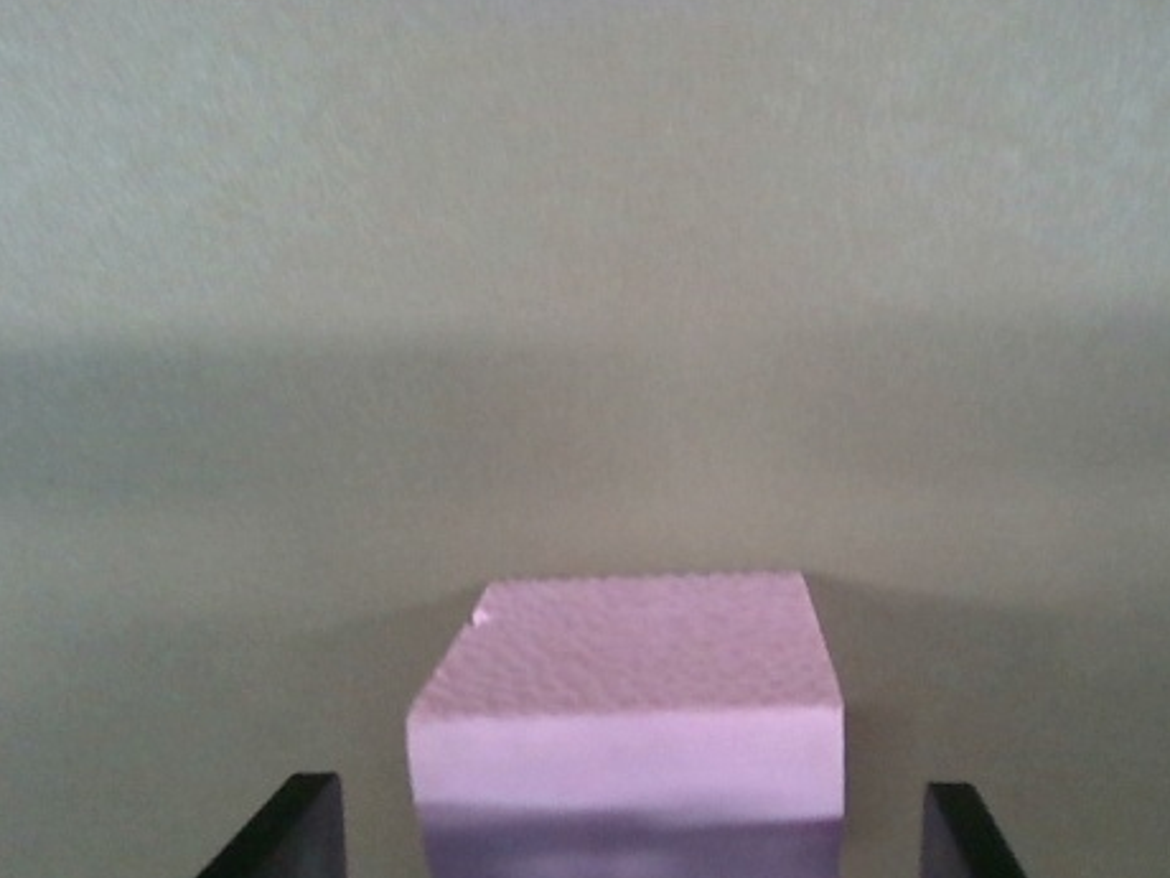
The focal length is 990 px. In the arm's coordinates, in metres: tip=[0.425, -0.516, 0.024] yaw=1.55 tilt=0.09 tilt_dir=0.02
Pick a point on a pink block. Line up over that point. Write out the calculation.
Pink block: pixel (629, 805)
Spot straight below the gripper: (635, 831)
Error right in the picture ≈ 0.003 m
Error up in the picture ≈ 0.023 m
Picture right, in the arm's axes = (cos(yaw), sin(yaw)) = (cos(1.55), sin(1.55)) = (0.021, 1.000)
Picture up, in the arm's axes = (-sin(yaw), cos(yaw)) = (-1.000, 0.021)
Move = error right × picture right + error up × picture up = 0.003 × (0.021, 1.000) + 0.023 × (-1.000, 0.021) = (-0.023, 0.003) m
Target = tip + move = (0.425, -0.516) + (-0.023, 0.003) = (0.402, -0.513) m
Length of the move = √((-0.023)² + 0.003²) = 0.023 m
Already lined up (within 0.02 m)? 0.023 ≥ 0.02, so no
